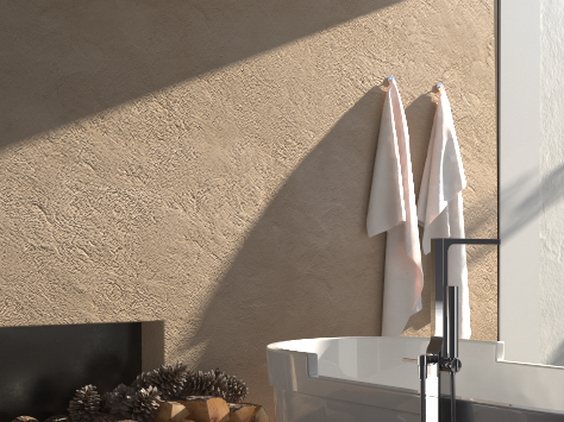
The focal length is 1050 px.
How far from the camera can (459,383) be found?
4.10 meters

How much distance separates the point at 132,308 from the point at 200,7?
4.97ft

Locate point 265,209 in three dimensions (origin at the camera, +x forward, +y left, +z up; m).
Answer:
(5.46, 0.08, 0.00)

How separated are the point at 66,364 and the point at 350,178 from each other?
1778mm

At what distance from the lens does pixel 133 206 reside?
5086mm

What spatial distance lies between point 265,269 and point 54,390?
3.89 feet

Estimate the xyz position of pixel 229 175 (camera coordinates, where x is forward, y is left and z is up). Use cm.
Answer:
(536, 26, 18)

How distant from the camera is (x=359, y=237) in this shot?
5775mm

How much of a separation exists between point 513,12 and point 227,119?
7.07 ft

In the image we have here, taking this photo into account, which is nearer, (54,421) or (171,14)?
(54,421)

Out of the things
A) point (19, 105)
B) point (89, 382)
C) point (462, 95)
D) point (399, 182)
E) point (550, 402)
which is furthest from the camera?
point (462, 95)

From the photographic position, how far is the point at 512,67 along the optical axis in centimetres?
643

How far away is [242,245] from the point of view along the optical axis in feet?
17.7

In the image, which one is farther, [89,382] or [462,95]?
[462,95]

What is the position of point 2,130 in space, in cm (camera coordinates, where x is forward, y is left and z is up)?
(478, 120, 35)

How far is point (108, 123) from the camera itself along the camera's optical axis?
5039 millimetres

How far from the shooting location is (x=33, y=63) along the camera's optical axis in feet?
16.0

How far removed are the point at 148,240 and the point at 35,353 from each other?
74cm

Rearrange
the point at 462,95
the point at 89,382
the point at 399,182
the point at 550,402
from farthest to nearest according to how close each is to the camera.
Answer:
the point at 462,95, the point at 399,182, the point at 89,382, the point at 550,402

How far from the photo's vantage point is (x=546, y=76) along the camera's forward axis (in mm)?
6602

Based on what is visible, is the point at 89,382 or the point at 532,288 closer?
the point at 89,382

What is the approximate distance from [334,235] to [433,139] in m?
0.88

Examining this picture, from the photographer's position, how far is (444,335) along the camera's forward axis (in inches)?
113
